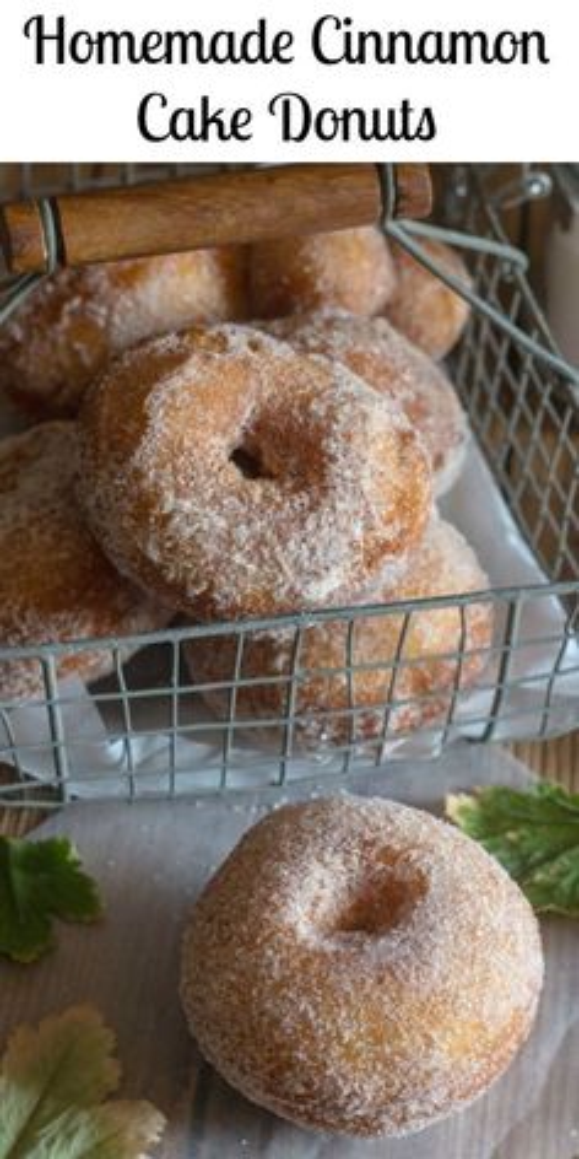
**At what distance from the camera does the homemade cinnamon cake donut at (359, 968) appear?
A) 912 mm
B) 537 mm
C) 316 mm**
B) 537 mm

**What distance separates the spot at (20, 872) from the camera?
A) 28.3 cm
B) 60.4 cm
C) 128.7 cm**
B) 60.4 cm

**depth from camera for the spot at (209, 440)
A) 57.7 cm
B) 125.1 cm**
A) 57.7 cm

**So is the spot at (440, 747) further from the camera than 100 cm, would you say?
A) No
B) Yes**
A) No

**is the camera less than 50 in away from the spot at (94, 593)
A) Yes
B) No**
A) Yes

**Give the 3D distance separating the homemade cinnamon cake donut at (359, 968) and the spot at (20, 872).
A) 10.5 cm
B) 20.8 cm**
A) 10.5 cm

